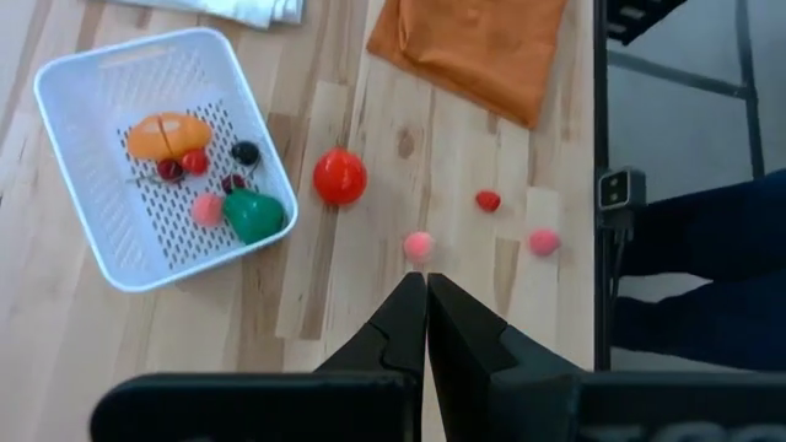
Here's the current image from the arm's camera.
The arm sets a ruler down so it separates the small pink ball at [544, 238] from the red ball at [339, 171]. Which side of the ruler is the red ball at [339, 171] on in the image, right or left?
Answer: left
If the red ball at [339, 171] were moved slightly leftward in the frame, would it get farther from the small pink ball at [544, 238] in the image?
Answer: yes
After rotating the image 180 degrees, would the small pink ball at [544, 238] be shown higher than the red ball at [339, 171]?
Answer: yes
